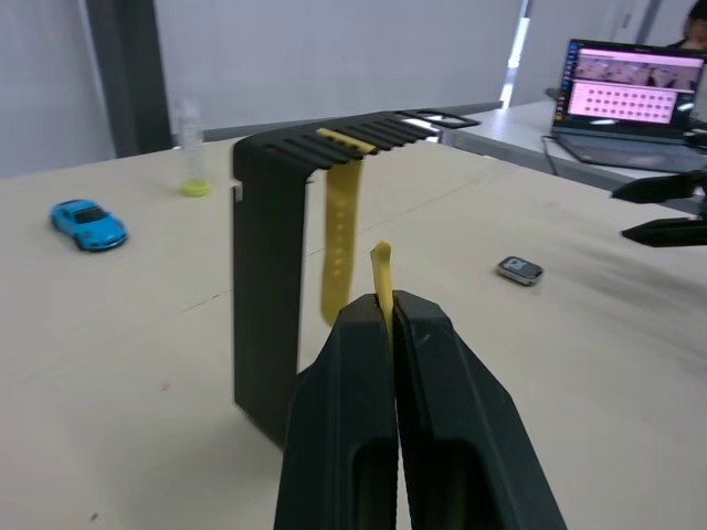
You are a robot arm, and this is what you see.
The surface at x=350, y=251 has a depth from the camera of 0.211 meters.
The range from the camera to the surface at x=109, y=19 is 0.742 meters.
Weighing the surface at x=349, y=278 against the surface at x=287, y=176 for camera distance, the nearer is the surface at x=287, y=176.
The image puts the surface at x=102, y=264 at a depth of 0.404 meters.
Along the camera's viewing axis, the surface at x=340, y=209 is 0.196 meters out.
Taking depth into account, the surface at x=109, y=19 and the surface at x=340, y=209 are 0.789 meters apart.
